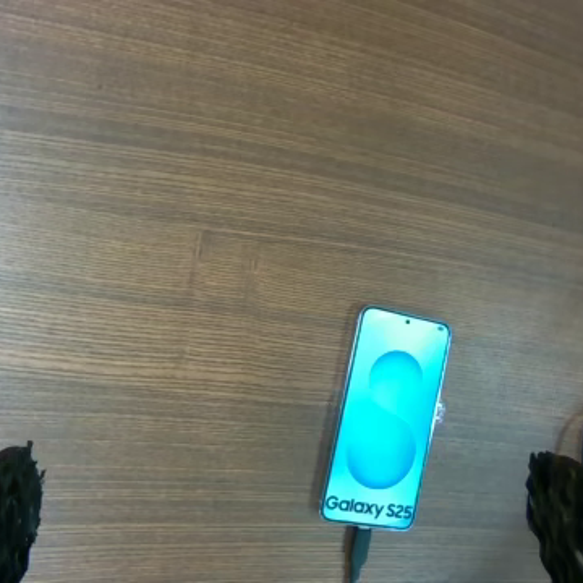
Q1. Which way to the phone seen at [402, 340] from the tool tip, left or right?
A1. My answer: right.

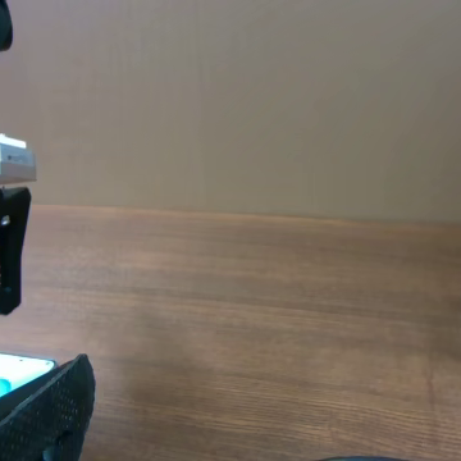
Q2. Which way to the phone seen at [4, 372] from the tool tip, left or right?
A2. My answer: left.

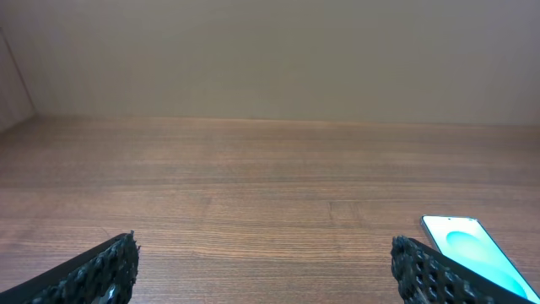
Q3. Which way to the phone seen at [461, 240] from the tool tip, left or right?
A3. My answer: right.

